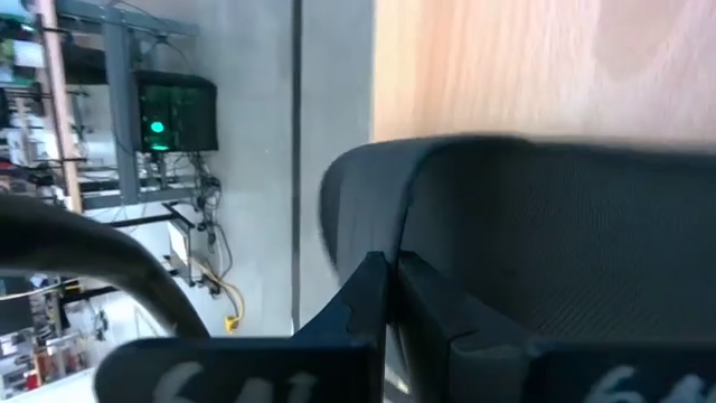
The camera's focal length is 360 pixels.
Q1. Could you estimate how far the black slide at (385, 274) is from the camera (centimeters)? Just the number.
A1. 8.7

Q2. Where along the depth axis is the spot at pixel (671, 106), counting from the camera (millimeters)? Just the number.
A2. 119

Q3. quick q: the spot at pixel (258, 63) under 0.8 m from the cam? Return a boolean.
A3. false

